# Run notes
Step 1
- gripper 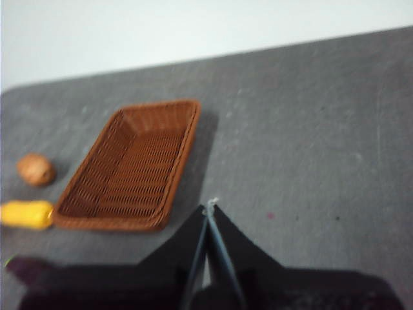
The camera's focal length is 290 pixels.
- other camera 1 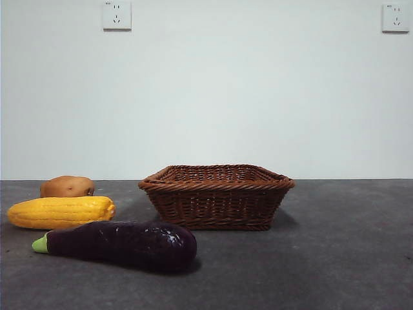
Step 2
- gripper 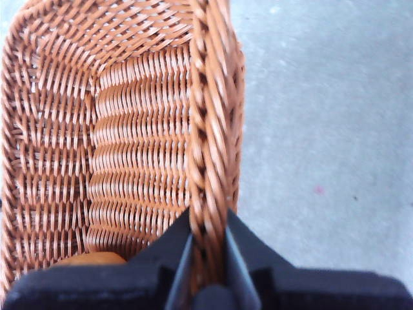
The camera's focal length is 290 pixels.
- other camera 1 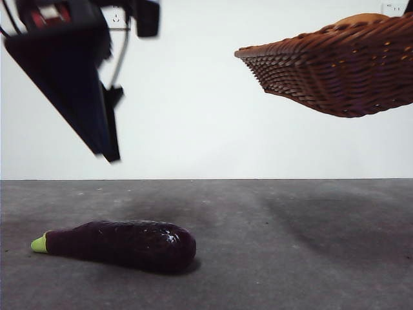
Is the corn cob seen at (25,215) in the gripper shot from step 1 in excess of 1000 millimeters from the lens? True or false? False.
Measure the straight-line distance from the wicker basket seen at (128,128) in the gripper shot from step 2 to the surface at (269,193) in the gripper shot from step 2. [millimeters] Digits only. 208
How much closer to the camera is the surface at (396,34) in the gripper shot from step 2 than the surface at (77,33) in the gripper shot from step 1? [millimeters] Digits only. 485
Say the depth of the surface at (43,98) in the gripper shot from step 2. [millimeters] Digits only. 204
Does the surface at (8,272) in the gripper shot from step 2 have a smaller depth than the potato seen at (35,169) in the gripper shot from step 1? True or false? True.
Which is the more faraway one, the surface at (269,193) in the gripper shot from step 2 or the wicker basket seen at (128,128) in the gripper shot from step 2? surface at (269,193) in the gripper shot from step 2
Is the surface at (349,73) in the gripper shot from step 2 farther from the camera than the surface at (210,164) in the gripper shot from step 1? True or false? False.
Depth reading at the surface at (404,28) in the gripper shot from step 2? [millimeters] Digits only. 334
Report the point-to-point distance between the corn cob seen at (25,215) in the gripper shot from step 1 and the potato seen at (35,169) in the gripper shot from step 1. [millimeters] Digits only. 101
